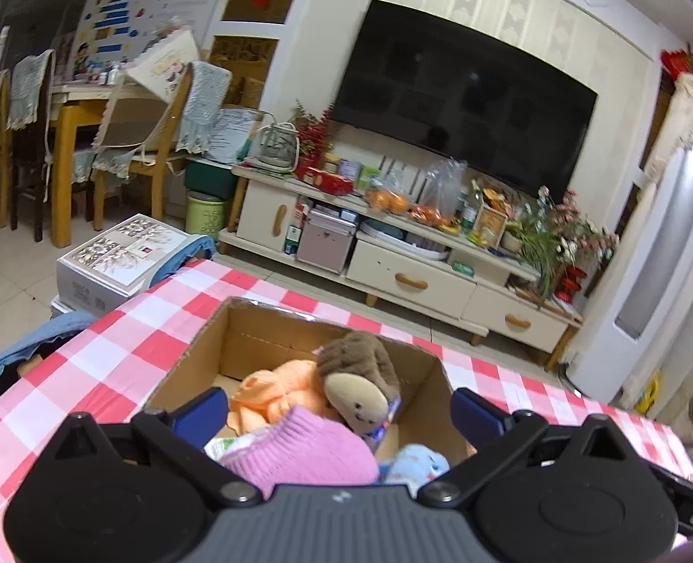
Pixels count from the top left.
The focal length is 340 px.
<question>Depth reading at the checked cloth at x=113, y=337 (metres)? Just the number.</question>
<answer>0.304</answer>
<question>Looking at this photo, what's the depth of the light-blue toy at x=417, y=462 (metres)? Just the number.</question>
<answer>0.183</answer>
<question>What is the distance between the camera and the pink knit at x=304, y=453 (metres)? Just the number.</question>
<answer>0.162</answer>
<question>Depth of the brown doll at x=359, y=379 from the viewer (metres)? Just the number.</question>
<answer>0.233</answer>
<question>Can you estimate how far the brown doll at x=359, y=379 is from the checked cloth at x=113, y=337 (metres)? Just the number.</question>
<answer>0.270</answer>
